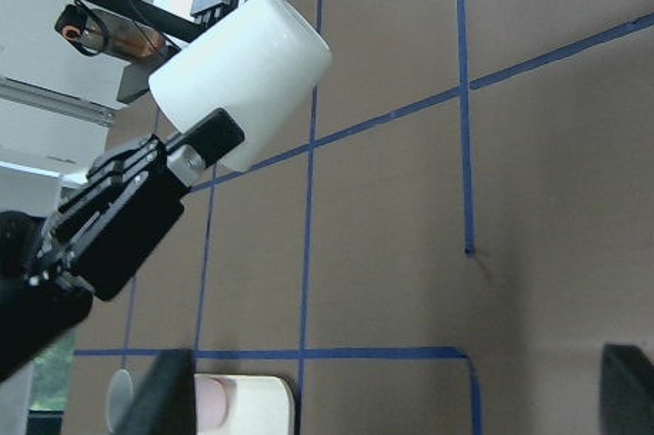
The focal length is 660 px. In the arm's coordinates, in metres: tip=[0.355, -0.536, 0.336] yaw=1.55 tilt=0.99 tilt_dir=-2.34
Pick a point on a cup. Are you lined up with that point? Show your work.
Cup: at (242, 73)
Where the gripper would land if it went straight down: right of the image
Offset right in the image ≈ -0.177 m
Offset up in the image ≈ 0.194 m
Image right, in the arm's axes = (cos(yaw), sin(yaw)) = (cos(1.55), sin(1.55)) = (0.021, 1.000)
Image up, in the arm's axes = (-sin(yaw), cos(yaw)) = (-1.000, 0.021)
Move = offset right × image right + offset up × image up = -0.177 × (0.021, 1.000) + 0.194 × (-1.000, 0.021) = (-0.198, -0.173) m
New position = tip + move = (0.355, -0.536) + (-0.198, -0.173) = (0.157, -0.709) m
Distance to move = √((-0.198)² + (-0.173)²) = 0.263 m
Lined up (within 0.02 m)? 0.263 ≥ 0.02, so no
